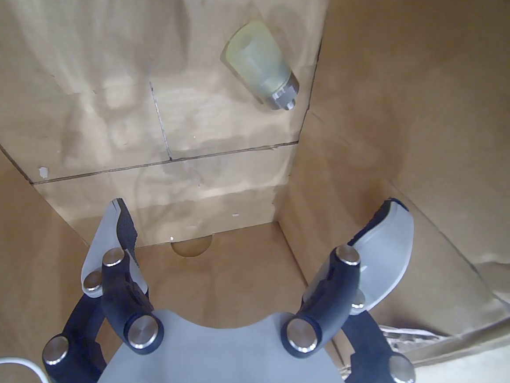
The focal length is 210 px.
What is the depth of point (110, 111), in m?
0.14
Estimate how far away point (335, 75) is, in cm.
13.3
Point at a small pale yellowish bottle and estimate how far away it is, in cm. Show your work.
Location: (260, 69)
Edge pixels: (245, 87), (282, 53)
Size in pixels = sqrt((282 - 245)^2 + (87 - 53)^2) = 50 px
Actual size ≈ 3.1 cm
Distance = focal length * actual size / size in pixels = 210 * 3.1 / 50 = 13.0 cm
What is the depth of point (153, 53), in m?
0.12
